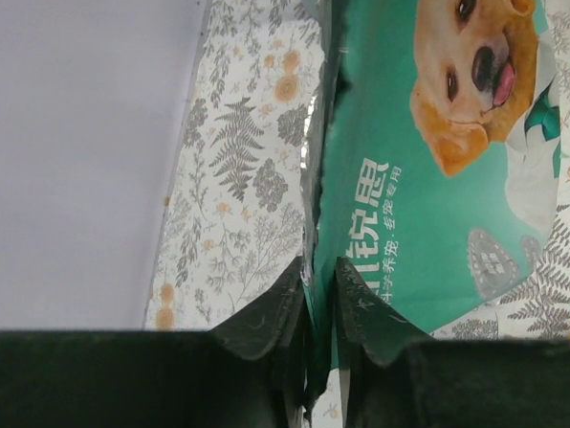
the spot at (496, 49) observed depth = 19.8 centimeters
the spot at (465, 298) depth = 19.3 centimeters
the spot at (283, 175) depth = 56.3 centimeters
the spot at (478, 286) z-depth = 19.8 centimeters
